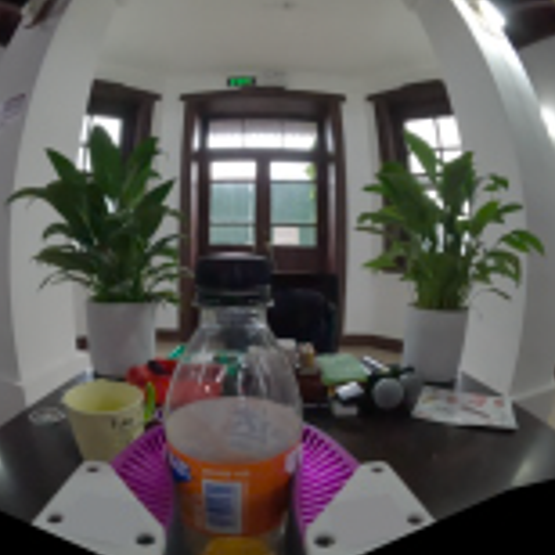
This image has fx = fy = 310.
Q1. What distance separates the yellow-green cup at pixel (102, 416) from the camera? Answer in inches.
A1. 10.0 inches

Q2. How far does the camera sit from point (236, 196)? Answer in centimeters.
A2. 372.5 centimeters

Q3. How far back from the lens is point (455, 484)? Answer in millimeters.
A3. 259 millimeters

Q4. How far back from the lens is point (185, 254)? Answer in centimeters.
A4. 355.2 centimeters

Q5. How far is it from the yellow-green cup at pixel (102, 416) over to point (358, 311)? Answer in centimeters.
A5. 344.0 centimeters

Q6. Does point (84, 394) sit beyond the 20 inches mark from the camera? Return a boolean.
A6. False

